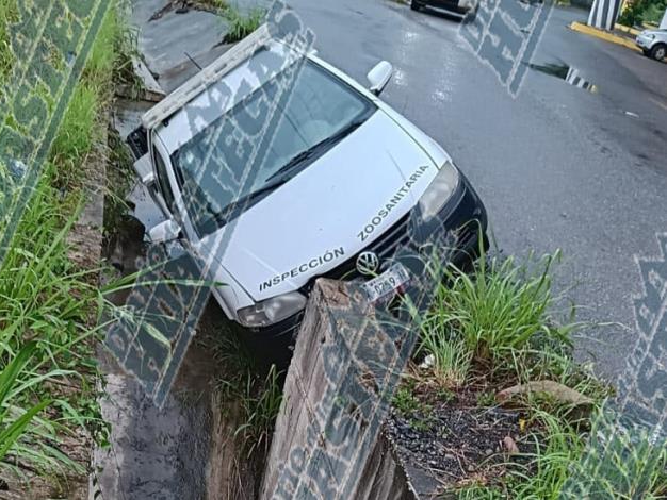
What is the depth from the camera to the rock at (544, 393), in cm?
248.8
